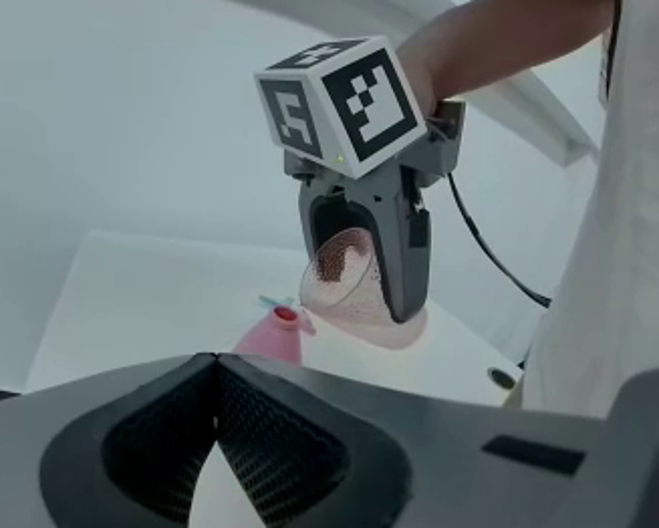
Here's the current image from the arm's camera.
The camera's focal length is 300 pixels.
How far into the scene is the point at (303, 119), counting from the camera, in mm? 171 millimeters
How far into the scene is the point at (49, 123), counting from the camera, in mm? 407 millimeters
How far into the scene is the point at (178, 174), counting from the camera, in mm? 611 millimeters
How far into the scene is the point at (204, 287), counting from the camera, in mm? 518 millimeters
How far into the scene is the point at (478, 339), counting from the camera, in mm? 718 millimeters
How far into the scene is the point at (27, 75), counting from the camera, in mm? 335 millimeters
